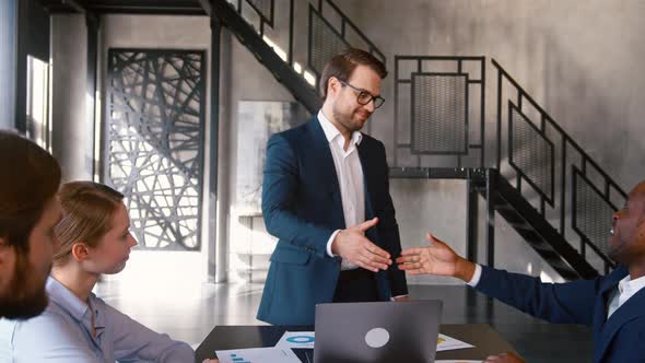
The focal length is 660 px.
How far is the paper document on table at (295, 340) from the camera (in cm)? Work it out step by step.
Edges: (276, 343), (314, 343)
Actual span ≈ 12.4 cm
Span in the image = 314 - 276 = 38 px
Distance from the camera = focal length * actual span / span in the image = 660 * 12.4 / 38 = 215.4 cm
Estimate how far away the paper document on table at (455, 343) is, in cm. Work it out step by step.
Edges: (436, 346), (474, 346)
Actual span ≈ 12.4 cm
Span in the image = 474 - 436 = 38 px
Distance from the camera = focal length * actual span / span in the image = 660 * 12.4 / 38 = 215.4 cm
